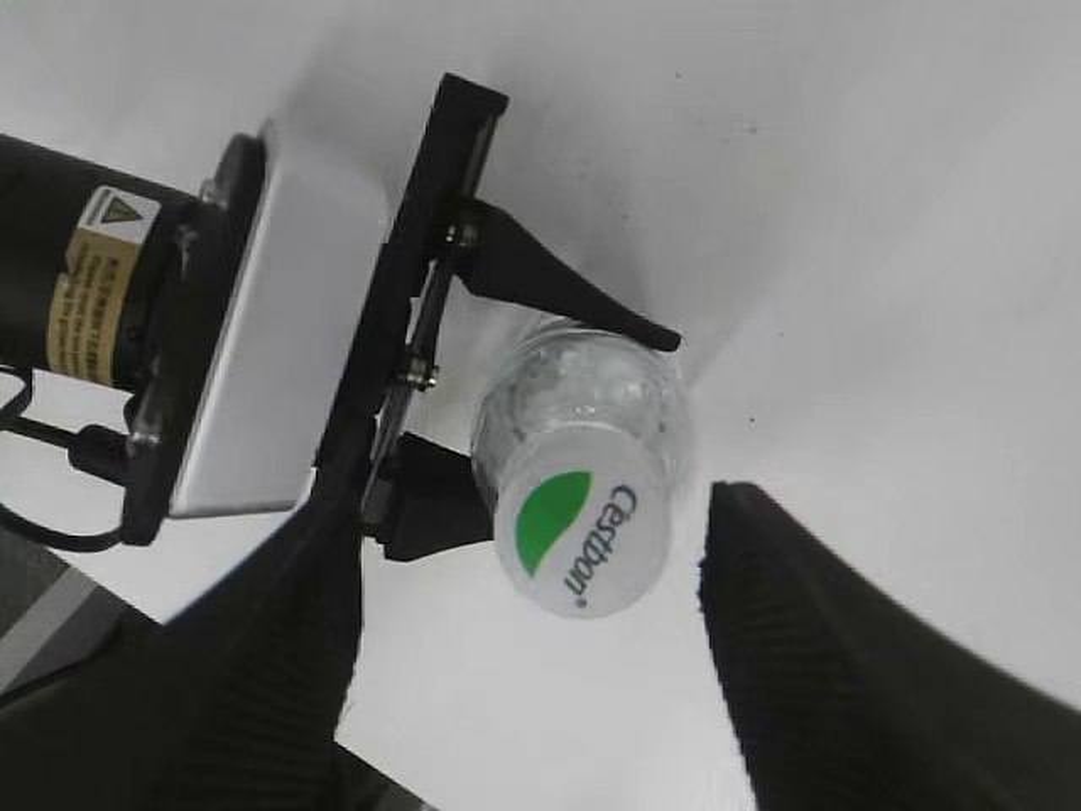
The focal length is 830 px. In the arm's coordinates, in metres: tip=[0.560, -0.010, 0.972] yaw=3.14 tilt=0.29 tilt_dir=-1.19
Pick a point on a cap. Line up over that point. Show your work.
Cap: at (585, 526)
Where the gripper would land: (546, 509)
Gap right in the image ≈ 0.007 m
Gap up in the image ≈ -0.003 m
Image right, in the arm's axes = (cos(yaw), sin(yaw)) = (cos(3.14), sin(3.14)) = (-1.000, 0.002)
Image up, in the arm's axes = (-sin(yaw), cos(yaw)) = (-0.002, -1.000)
Move = gap right × image right + gap up × image up = 0.007 × (-1.000, 0.002) + (-0.003) × (-0.002, -1.000) = (-0.007, 0.003) m
Target = tip + move = (0.560, -0.010) + (-0.007, 0.003) = (0.553, -0.007) m
Length of the move = √((-0.007)² + 0.003²) = 0.008 m
Lined up to begin with (within 0.02 m)? 0.008 < 0.02, so yes
